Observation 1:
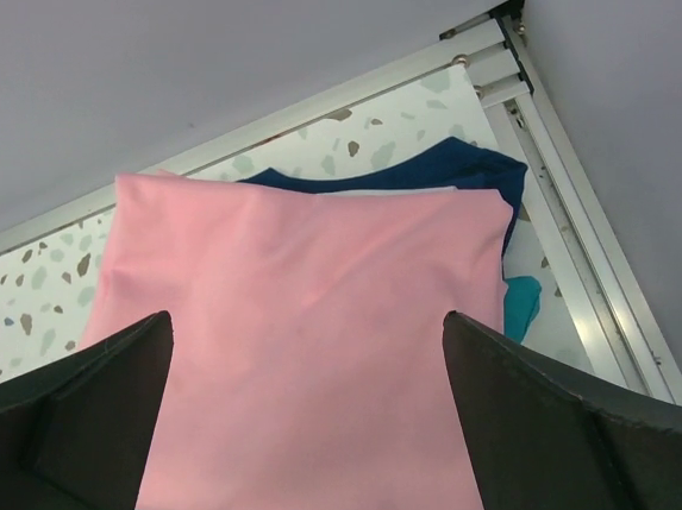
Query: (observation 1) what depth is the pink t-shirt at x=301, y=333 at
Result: around 249 mm
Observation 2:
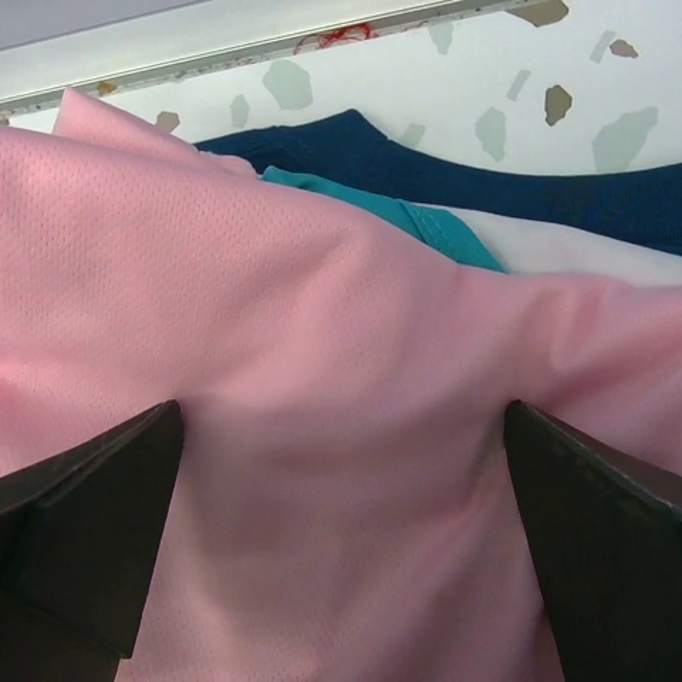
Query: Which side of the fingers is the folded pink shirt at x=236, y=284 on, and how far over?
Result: 25 mm left
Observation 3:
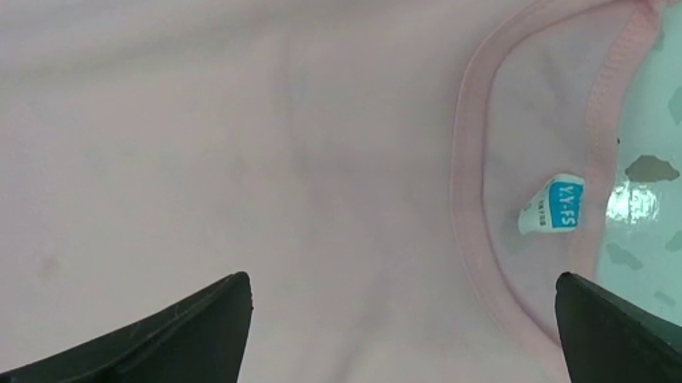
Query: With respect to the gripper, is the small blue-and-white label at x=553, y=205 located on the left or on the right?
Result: right
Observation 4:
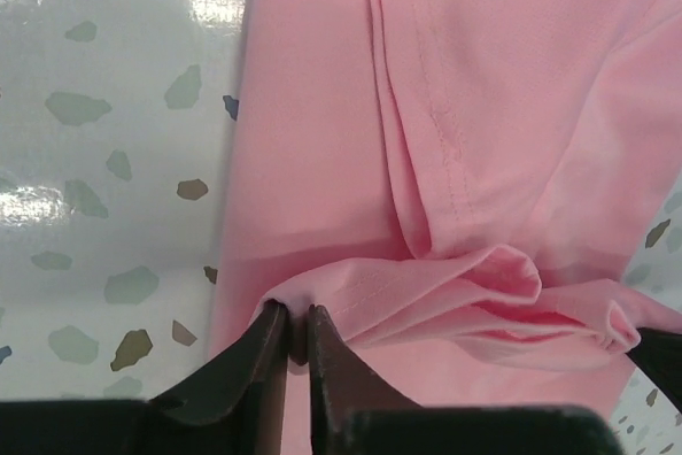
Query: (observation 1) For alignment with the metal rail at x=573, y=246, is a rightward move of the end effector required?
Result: yes
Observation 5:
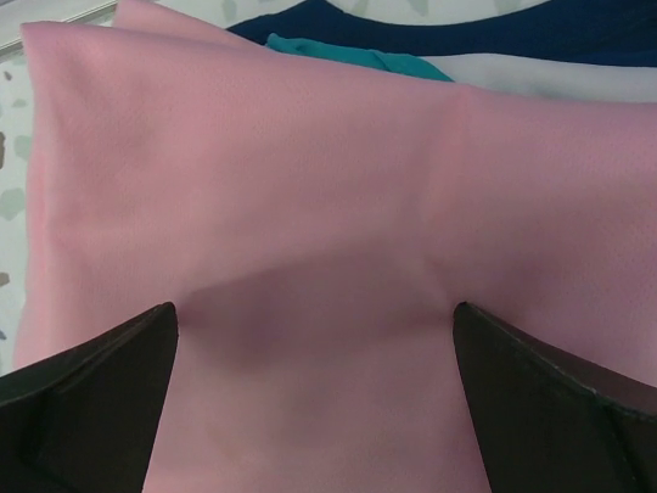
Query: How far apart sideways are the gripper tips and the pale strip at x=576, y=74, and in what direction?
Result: 94 mm right
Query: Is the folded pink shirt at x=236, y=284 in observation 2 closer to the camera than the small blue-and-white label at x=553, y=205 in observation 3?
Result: yes
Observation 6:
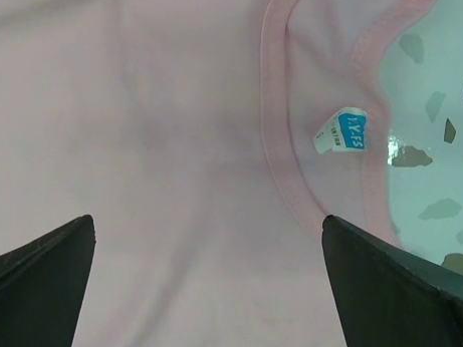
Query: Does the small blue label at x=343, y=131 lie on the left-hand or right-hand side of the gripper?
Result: right
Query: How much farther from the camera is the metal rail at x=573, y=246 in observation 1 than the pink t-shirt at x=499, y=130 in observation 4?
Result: 142 mm
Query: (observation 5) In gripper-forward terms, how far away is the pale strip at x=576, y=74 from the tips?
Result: around 78 mm
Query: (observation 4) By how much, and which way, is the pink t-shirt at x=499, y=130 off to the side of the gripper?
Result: 76 mm right
